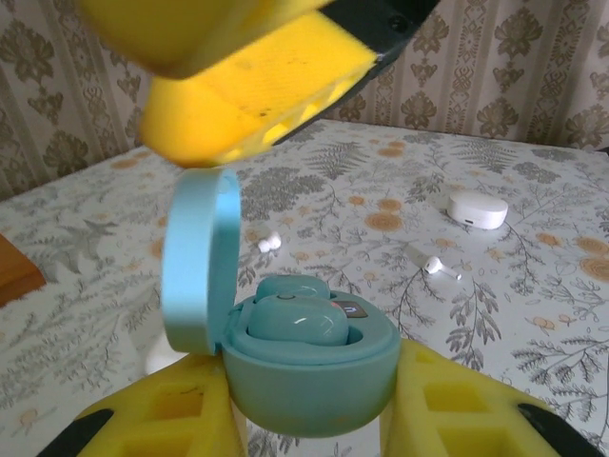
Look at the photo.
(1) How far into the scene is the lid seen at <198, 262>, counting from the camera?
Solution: Approx. 6.1 cm.
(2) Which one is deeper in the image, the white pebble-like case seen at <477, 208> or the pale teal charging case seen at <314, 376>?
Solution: The white pebble-like case.
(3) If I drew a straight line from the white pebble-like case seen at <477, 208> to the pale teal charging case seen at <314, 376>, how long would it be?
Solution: Approx. 36.1 cm.
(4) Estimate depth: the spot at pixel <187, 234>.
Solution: Approx. 6.1 cm.
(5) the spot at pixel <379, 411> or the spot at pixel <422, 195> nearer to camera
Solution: The spot at pixel <379, 411>.
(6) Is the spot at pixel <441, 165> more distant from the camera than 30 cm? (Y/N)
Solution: Y.
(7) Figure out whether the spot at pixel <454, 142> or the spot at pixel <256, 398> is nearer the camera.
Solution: The spot at pixel <256, 398>.
